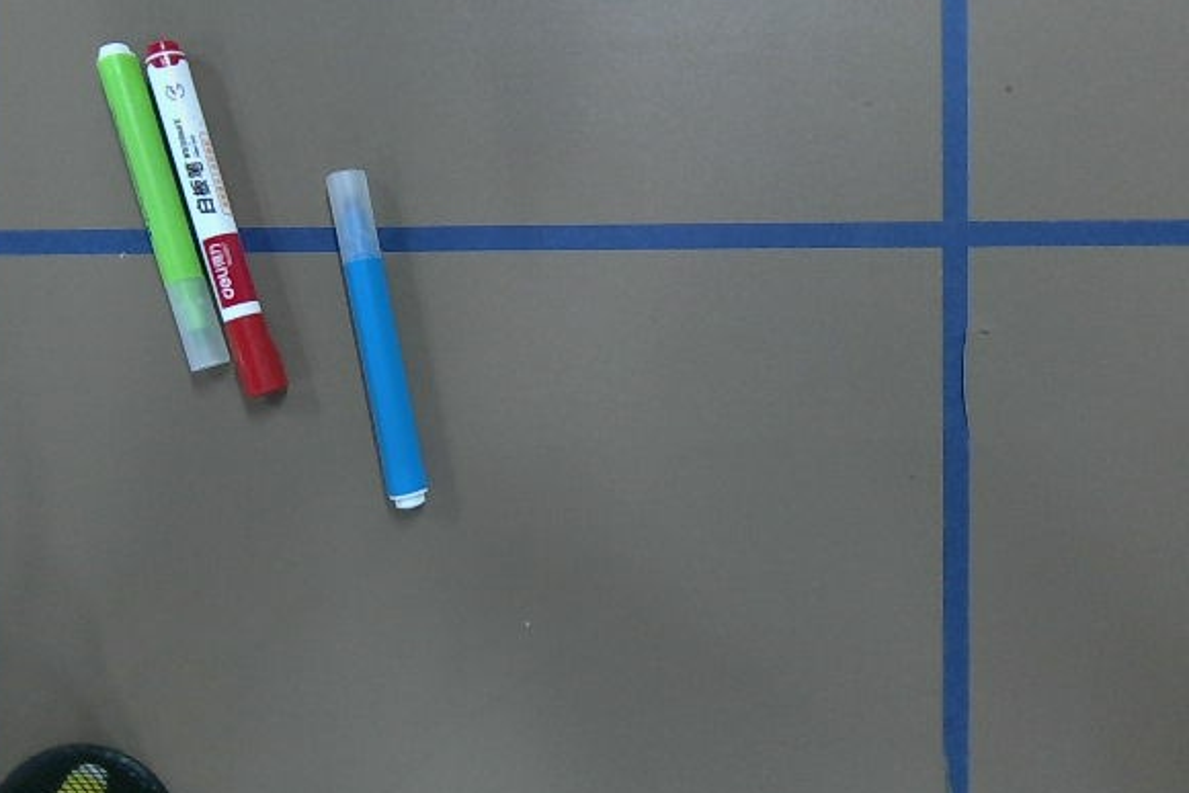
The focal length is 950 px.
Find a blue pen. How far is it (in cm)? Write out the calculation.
Location: (349, 189)
Opposite edges: (343, 170), (411, 507)
Span in pixels = √((411 - 343)² + (507 - 170)²) = 344 px
Actual span ≈ 13.3 cm
Depth = focal length × actual span / span in pixels = 950 × 13.3 / 344 = 36.7 cm
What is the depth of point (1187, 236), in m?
0.368
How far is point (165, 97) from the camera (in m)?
0.367
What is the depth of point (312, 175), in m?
0.380
